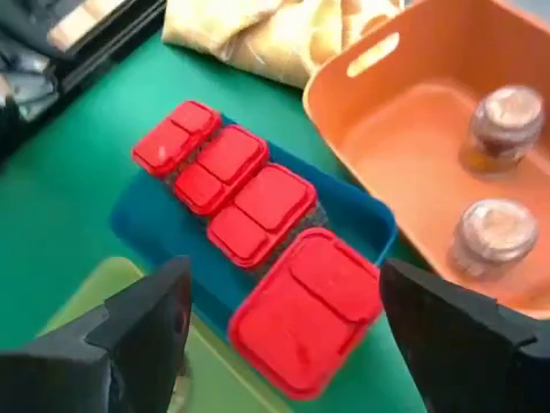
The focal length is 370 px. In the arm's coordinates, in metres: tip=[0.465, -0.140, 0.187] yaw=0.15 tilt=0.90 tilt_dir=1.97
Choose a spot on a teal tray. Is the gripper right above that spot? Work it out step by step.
Teal tray: pixel (151, 224)
Where the gripper would land: (317, 312)
Gap right in the image ≈ -0.150 m
Gap up in the image ≈ 0.109 m
Image right, in the arm's axes = (cos(yaw), sin(yaw)) = (cos(0.15), sin(0.15)) = (0.989, 0.149)
Image up, in the arm's axes = (-sin(yaw), cos(yaw)) = (-0.149, 0.989)
Move = gap right × image right + gap up × image up = -0.150 × (0.989, 0.149) + 0.109 × (-0.149, 0.989) = (-0.165, 0.085) m
New position = tip + move = (0.465, -0.140) + (-0.165, 0.085) = (0.300, -0.055) m
Length of the move = √((-0.165)² + 0.085²) = 0.186 m
Lined up (within 0.02 m)? 0.186 ≥ 0.02, so no
